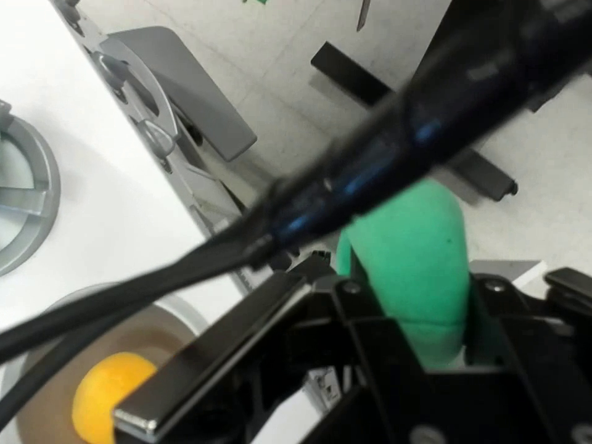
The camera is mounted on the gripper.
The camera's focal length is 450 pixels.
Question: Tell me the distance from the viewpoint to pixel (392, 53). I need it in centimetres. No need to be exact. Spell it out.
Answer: One hundred twenty-eight centimetres

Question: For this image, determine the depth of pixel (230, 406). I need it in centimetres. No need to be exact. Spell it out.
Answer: Ten centimetres

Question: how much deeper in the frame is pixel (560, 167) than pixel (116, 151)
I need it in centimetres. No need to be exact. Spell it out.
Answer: Eighty-eight centimetres

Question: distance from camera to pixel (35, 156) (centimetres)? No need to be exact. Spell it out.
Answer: Thirty-four centimetres

